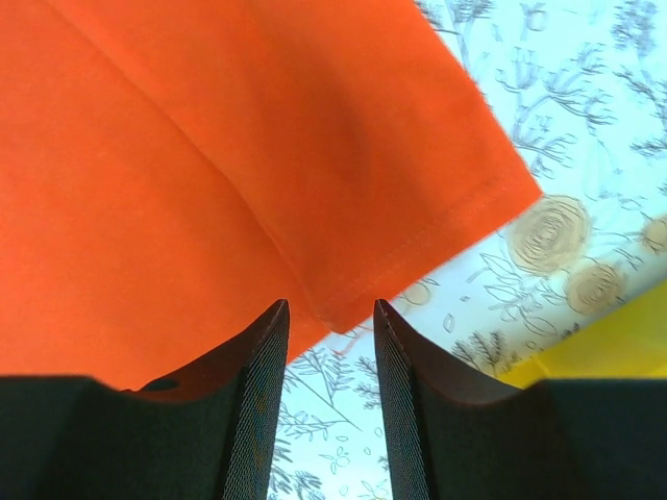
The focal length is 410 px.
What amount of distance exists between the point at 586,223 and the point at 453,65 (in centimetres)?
9.7

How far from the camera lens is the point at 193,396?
64mm

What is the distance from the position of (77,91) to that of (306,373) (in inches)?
6.25

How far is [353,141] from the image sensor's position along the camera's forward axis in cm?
16.3

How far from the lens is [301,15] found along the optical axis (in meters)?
0.144

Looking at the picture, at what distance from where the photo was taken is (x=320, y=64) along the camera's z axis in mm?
152

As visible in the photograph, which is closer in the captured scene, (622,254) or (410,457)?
(410,457)

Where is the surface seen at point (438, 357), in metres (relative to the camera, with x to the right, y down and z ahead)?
(0.023, 0.023, 0.092)

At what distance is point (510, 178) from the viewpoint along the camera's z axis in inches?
6.11

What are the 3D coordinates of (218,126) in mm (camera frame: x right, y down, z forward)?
(-45, -50, 160)

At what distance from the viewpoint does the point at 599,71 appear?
0.161 metres

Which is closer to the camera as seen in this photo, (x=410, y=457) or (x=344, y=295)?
(x=410, y=457)

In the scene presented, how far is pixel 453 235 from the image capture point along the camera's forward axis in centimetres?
16.6

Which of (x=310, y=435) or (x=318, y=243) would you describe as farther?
(x=310, y=435)

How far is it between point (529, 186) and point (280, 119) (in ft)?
0.326

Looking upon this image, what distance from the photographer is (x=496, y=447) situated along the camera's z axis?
4.4 centimetres

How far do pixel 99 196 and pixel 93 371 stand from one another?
91 mm

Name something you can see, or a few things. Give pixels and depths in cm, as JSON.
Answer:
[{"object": "shirt", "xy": [344, 302], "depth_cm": 18.2}]
